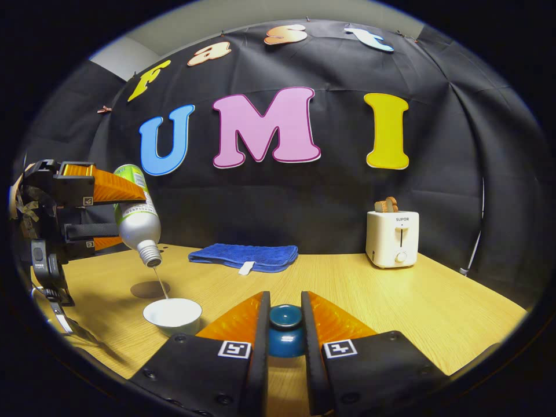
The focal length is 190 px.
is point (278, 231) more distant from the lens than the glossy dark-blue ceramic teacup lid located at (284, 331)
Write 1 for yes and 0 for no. 1
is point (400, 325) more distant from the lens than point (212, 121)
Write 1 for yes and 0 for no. 0
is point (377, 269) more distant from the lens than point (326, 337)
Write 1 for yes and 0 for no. 1
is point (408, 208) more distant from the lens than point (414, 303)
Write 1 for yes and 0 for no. 1
